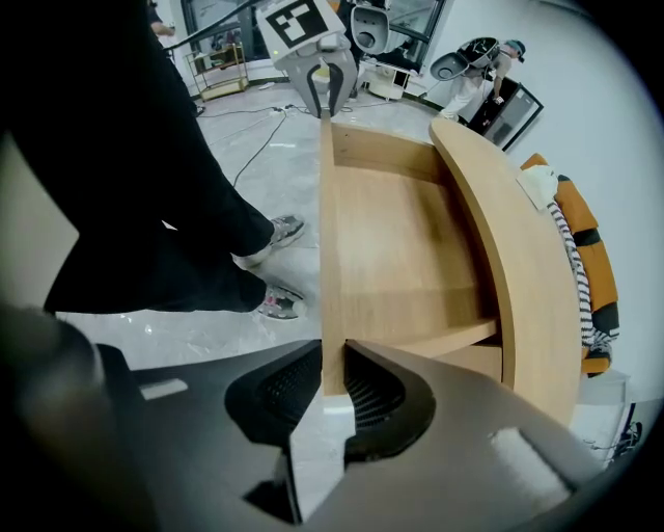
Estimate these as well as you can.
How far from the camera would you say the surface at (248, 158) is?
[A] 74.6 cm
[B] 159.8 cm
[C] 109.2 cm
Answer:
A
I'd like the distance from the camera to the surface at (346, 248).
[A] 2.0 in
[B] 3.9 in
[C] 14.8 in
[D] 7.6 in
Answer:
D
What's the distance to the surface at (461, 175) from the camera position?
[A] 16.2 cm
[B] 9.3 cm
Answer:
A
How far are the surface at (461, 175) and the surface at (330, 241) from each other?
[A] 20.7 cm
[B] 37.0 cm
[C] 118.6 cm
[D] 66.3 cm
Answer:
A
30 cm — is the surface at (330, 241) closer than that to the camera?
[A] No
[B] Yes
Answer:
B
